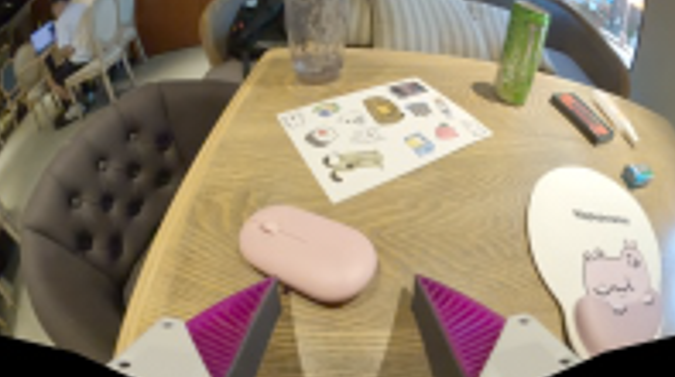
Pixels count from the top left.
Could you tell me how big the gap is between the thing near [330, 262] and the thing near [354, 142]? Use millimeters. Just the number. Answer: 41
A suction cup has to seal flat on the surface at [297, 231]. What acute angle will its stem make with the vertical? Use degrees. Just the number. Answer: 9
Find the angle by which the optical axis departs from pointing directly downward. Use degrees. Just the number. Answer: 42
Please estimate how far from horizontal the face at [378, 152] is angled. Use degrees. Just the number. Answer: 0
